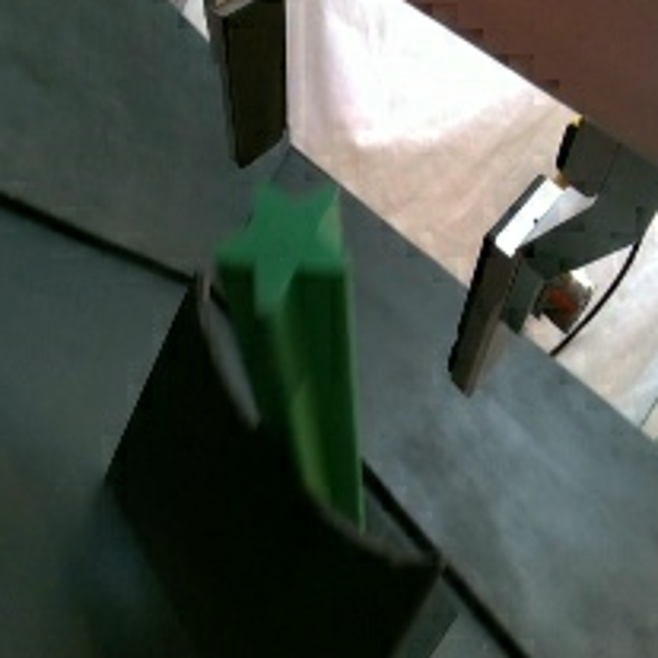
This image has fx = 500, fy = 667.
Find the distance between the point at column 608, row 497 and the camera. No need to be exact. approximately 383 mm
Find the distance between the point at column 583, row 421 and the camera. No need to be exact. approximately 423 mm
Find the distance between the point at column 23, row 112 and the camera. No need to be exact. approximately 342 mm
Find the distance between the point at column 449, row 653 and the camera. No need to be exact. approximately 277 mm
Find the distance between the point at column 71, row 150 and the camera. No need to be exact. approximately 372 mm
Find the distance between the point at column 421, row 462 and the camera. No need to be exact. approximately 394 mm
